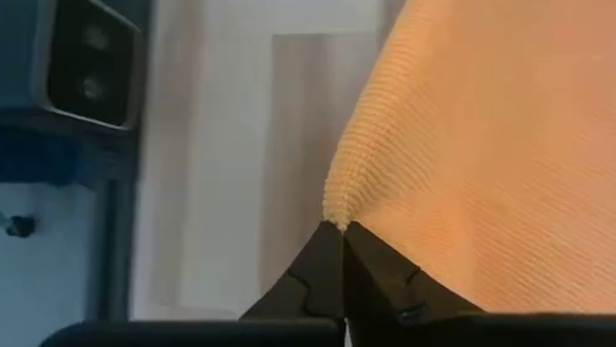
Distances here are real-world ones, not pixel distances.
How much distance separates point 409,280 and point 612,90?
0.385 ft

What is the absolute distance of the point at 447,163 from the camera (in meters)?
0.134

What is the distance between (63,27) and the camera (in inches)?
4.85

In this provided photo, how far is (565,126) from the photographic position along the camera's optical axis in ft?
0.448

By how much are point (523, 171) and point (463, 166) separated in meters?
0.021

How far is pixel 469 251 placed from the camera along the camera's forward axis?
13.6 cm

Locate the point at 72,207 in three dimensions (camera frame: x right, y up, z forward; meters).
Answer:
(-0.102, -0.015, 0.168)

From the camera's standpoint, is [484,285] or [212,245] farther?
[212,245]

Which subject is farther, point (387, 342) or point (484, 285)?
point (484, 285)

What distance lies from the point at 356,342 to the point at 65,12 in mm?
131

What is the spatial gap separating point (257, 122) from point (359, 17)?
2.26 inches

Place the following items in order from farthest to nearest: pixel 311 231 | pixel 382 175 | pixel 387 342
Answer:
pixel 311 231, pixel 382 175, pixel 387 342

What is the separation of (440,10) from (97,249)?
16.5 centimetres

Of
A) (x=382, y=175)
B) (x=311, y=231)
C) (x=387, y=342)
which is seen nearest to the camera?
(x=387, y=342)

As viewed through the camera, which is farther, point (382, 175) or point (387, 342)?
point (382, 175)

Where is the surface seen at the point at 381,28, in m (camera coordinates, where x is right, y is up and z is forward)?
(0.028, 0.056, 0.153)

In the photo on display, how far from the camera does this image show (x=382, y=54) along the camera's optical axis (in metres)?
0.144

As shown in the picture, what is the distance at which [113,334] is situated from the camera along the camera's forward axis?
34mm

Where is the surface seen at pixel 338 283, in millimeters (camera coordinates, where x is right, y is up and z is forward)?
(5, -19, 70)

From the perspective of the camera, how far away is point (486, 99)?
0.138 m

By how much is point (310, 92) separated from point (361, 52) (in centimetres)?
2.5

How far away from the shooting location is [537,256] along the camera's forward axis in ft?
0.439

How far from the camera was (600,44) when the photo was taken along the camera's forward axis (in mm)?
137
